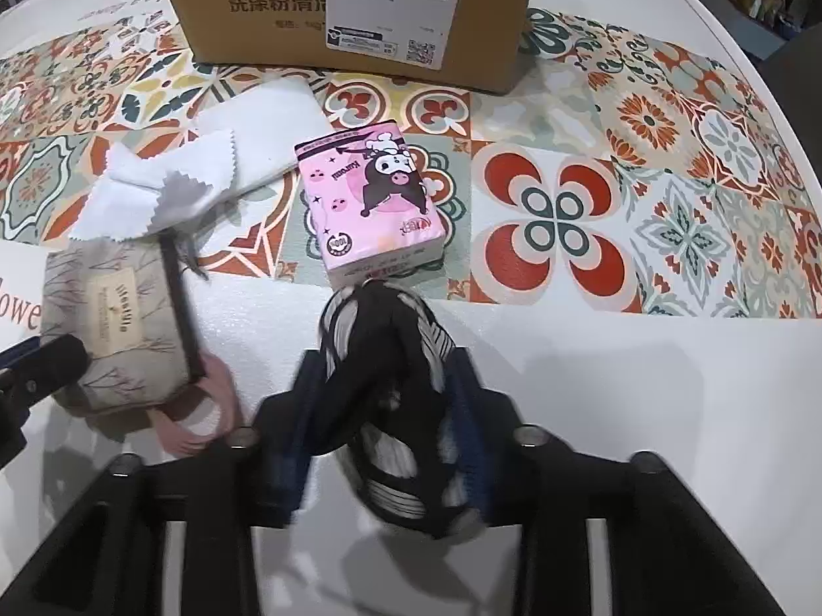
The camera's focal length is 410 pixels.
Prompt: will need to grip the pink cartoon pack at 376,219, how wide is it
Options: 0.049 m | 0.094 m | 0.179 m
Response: 0.049 m

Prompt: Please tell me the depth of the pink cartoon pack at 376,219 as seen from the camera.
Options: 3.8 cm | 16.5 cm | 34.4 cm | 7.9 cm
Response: 16.5 cm

